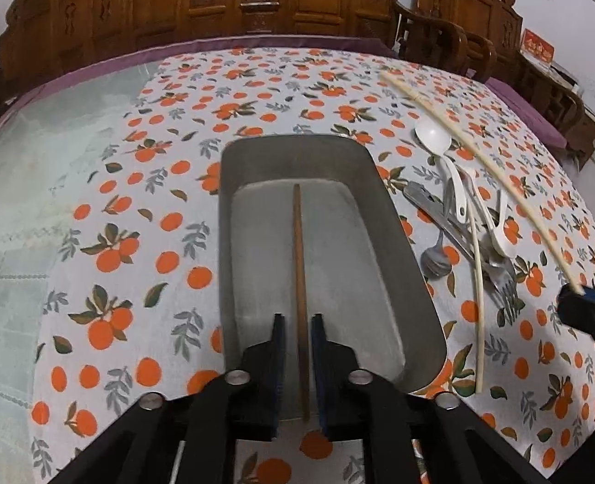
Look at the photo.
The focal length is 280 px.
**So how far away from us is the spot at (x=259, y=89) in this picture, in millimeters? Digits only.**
389

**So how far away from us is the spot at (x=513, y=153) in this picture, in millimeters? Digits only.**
377

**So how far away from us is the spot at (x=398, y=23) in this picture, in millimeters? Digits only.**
883

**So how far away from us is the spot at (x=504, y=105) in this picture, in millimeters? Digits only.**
532

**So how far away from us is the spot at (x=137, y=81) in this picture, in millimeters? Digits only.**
420

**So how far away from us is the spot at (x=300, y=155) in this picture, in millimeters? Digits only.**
249

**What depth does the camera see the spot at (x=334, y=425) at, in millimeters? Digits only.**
64

